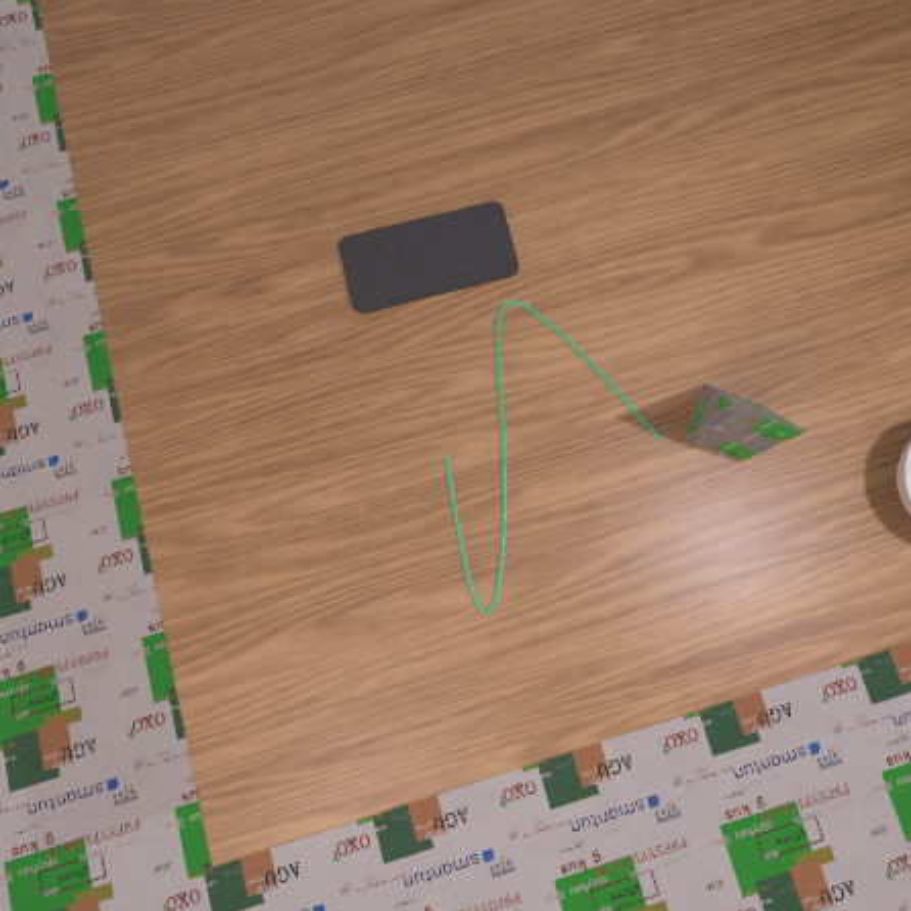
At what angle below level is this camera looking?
~79 deg.
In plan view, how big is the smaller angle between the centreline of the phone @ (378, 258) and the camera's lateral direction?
~14 deg.
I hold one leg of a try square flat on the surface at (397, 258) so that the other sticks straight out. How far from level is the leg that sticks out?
~90 deg.
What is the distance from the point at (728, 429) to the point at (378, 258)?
~13.6in.
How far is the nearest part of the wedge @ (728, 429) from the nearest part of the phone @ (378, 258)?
~7.8in.
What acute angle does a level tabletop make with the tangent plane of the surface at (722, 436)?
~90 deg.
